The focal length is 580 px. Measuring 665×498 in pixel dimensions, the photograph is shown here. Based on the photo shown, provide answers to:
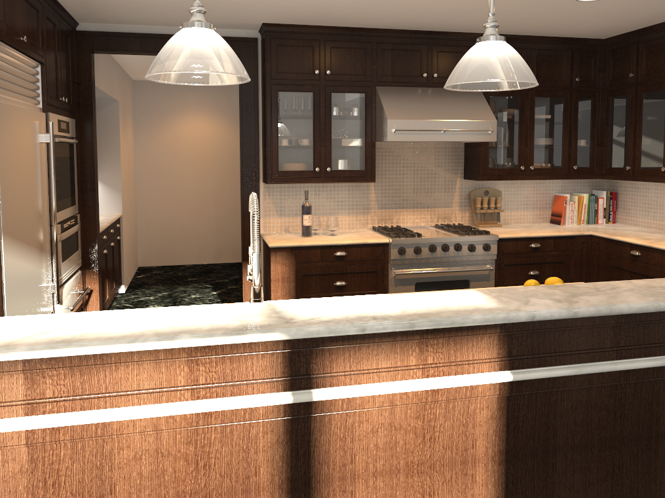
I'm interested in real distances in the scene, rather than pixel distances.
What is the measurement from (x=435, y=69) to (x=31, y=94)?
304cm

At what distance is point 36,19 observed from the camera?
10.8 ft

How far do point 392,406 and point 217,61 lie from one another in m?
1.13

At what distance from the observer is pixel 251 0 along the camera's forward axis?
145 inches

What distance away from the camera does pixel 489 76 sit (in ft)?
5.96

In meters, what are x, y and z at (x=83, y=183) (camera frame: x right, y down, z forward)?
(-1.96, -0.52, 4.53)

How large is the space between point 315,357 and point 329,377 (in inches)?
2.8

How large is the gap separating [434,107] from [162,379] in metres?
3.57

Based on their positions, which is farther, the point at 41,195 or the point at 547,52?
the point at 547,52

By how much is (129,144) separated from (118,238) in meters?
1.55

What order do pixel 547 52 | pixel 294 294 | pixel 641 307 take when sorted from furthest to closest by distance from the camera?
pixel 547 52 → pixel 294 294 → pixel 641 307

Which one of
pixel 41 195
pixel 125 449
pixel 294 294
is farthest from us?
pixel 294 294

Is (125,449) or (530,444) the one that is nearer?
(125,449)

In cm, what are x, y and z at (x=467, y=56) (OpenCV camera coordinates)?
(46, -65, 190)

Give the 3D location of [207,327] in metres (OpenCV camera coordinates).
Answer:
(-0.35, 0.22, 1.65)

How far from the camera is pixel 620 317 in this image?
6.20ft

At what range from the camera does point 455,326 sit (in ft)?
5.75

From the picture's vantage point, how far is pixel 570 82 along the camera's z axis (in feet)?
16.5

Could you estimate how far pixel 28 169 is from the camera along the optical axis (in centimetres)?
312

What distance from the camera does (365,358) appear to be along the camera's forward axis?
1723 mm

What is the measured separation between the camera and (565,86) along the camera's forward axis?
5.01 metres

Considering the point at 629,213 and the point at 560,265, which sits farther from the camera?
the point at 629,213

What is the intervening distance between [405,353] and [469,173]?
367cm
